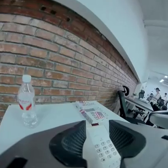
Prompt: Depth estimate for point x=95, y=46, please. I need it in cm. Digits only.
Response: 54.2

Prompt: how far away is point x=92, y=99 from point x=95, y=46
I need it in cm. Digits only.
Response: 57.2

Prompt: What is the depth value of the keypad at pixel x=106, y=148? I need it in cm. Digits only.
Response: 15.5

Prompt: Estimate the distance between the camera and point x=139, y=45. I need it in cm. Digits only.
Response: 82.2

Prompt: Find the depth of point x=97, y=110. I need it in cm. Digits only.
Response: 46.4

Prompt: What's the z-distance of point x=92, y=99 from the camera? I need it in cm. Digits only.
Response: 72.0

Prompt: Checking: how far is point x=139, y=45 from the keypad at pixel x=106, y=148? I need it in cm. Digits only.
Response: 153.8

